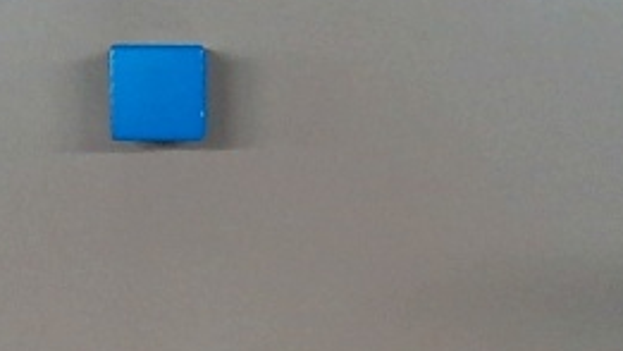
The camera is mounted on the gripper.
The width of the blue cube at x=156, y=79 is 2 inches.
